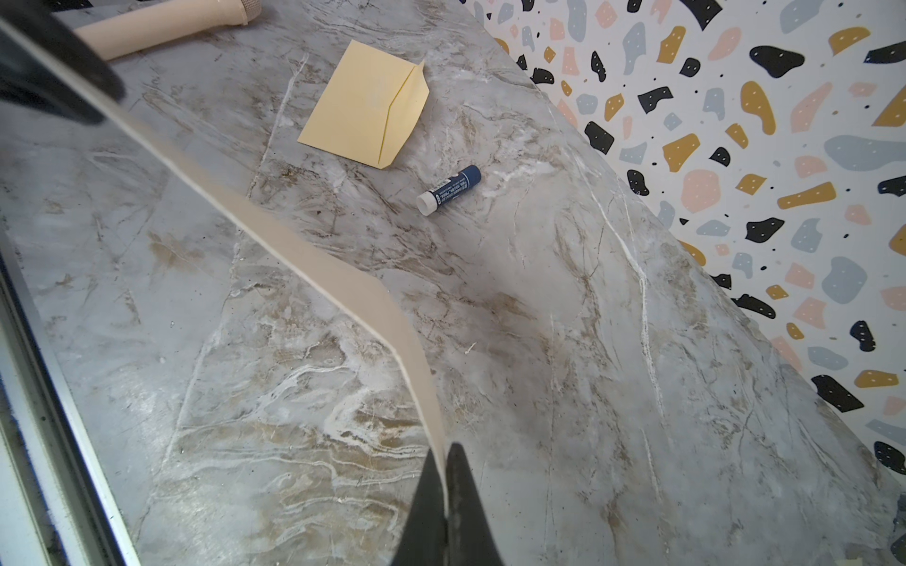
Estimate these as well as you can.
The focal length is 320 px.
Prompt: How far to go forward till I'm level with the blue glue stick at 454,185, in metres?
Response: 0.359 metres along the approach axis.

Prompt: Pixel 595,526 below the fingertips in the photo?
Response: Yes.

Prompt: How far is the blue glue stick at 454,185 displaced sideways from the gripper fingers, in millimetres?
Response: About 16 millimetres to the right.

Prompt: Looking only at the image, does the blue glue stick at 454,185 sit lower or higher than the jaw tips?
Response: The blue glue stick at 454,185 is higher in the image.

